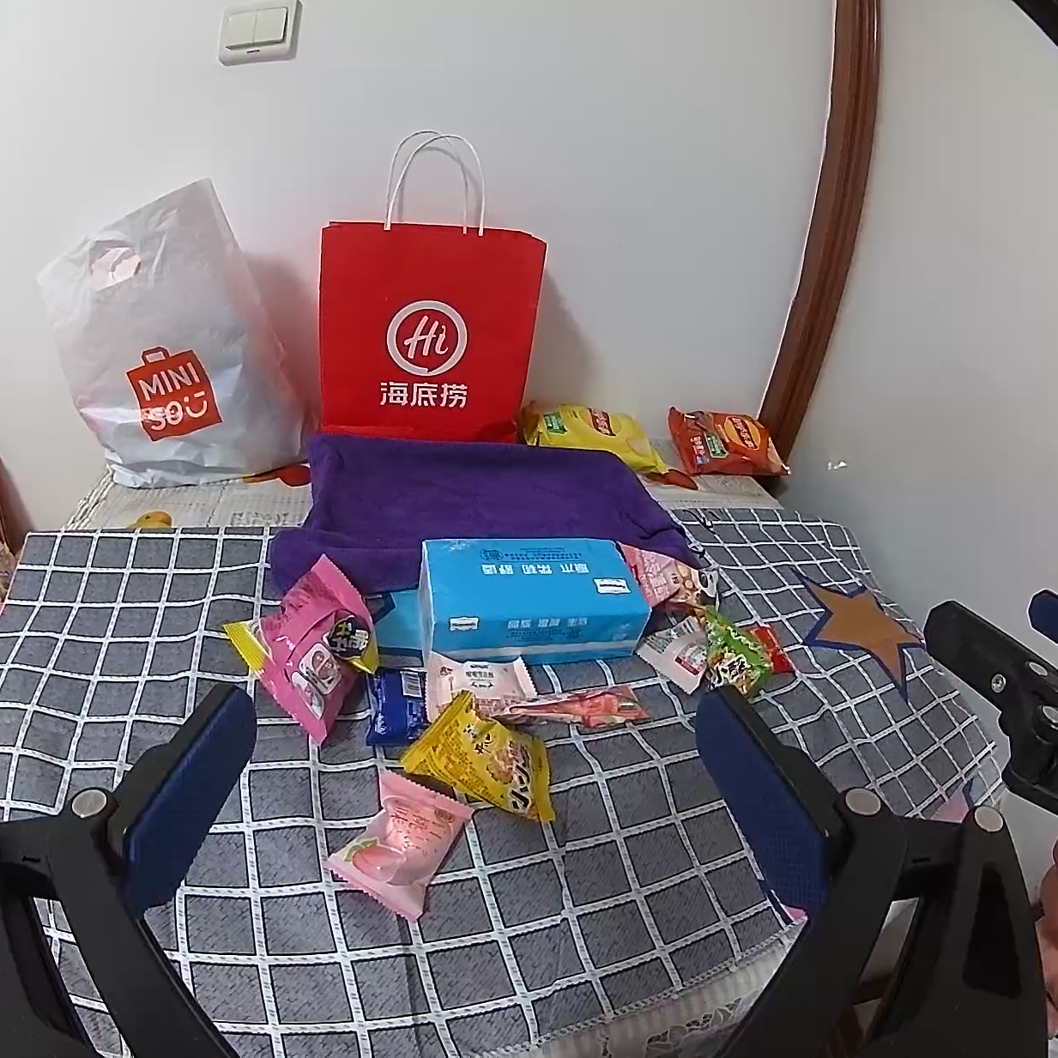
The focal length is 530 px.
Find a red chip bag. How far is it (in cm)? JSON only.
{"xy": [712, 440], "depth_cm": 69.8}
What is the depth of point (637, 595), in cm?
36.6
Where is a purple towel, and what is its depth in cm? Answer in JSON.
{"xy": [383, 494], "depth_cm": 53.0}
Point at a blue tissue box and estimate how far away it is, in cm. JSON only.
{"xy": [493, 599], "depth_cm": 34.7}
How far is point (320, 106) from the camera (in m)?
0.414
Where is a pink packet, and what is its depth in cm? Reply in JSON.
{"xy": [402, 846], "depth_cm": 23.5}
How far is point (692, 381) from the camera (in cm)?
72.7
